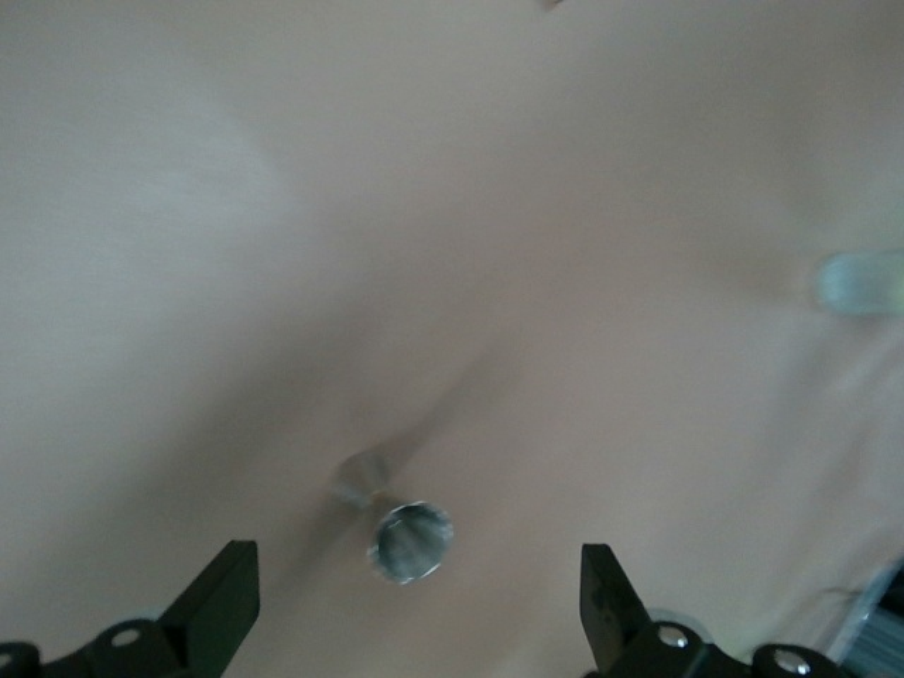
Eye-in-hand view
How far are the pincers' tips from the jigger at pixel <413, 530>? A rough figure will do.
16 centimeters
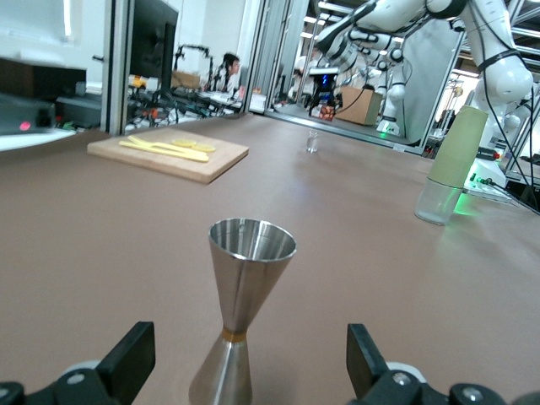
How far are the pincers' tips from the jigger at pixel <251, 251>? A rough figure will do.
4 centimeters
